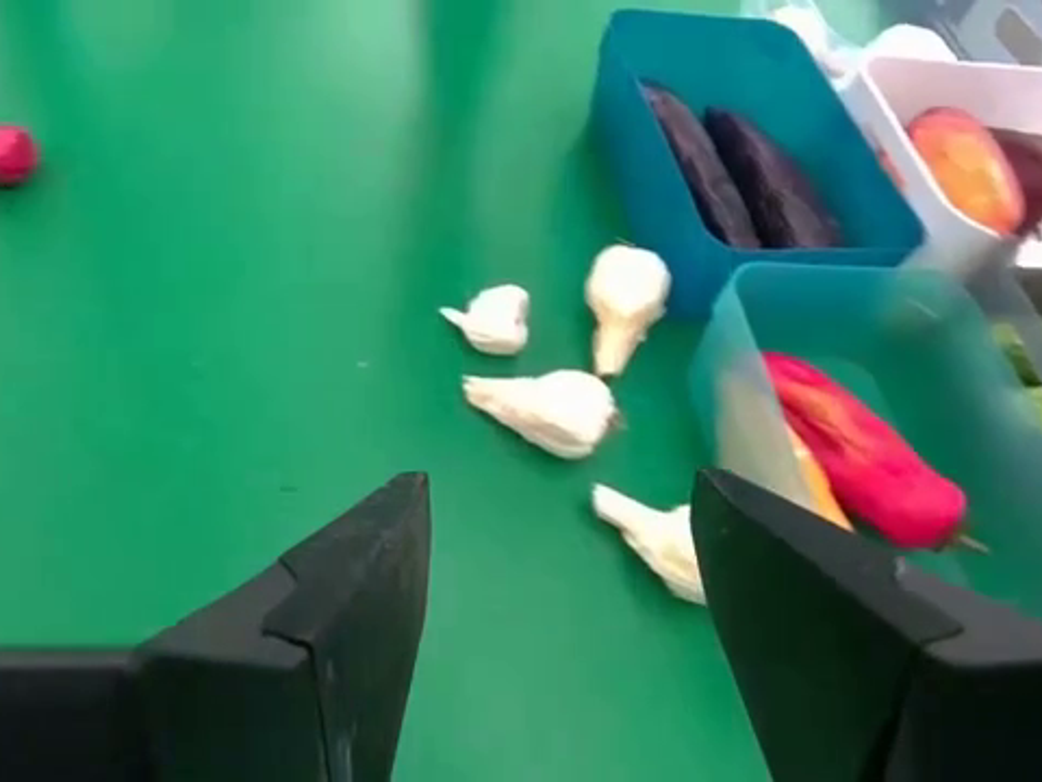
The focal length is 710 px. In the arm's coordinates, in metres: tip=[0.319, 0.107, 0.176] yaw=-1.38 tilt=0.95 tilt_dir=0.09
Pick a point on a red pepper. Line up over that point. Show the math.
Red pepper: at (906, 500)
Where the gripper would land: (445, 708)
Error right in the image ~ 0.195 m
Error up in the image ~ 0.083 m
Image right, in the arm's axes = (cos(yaw), sin(yaw)) = (cos(-1.38), sin(-1.38)) = (0.190, -0.982)
Image up, in the arm's axes = (-sin(yaw), cos(yaw)) = (0.982, 0.190)
Move = error right * image right + error up * image up = 0.195 * (0.190, -0.982) + 0.083 * (0.982, 0.190) = (0.119, -0.176) m
Target = tip + move = (0.319, 0.107) + (0.119, -0.176) = (0.438, -0.069) m
Length of the move = sqrt(0.119**2 + (-0.176)**2) = 0.212 m
Lined up before the move (within 0.02 m)? 0.212 >= 0.02, so no
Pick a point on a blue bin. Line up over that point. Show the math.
Blue bin: at (732, 61)
Where the gripper would land: (445, 708)
Error right in the image ~ 0.167 m
Error up in the image ~ 0.376 m
Image right, in the arm's axes = (cos(yaw), sin(yaw)) = (cos(-1.38), sin(-1.38)) = (0.190, -0.982)
Image up, in the arm's axes = (-sin(yaw), cos(yaw)) = (0.982, 0.190)
Move = error right * image right + error up * image up = 0.167 * (0.190, -0.982) + 0.376 * (0.982, 0.190) = (0.401, -0.093) m
Target = tip + move = (0.319, 0.107) + (0.401, -0.093) = (0.720, 0.014) m
Length of the move = sqrt(0.401**2 + (-0.093)**2) = 0.412 m
Lined up before the move (within 0.02 m)? 0.412 >= 0.02, so no
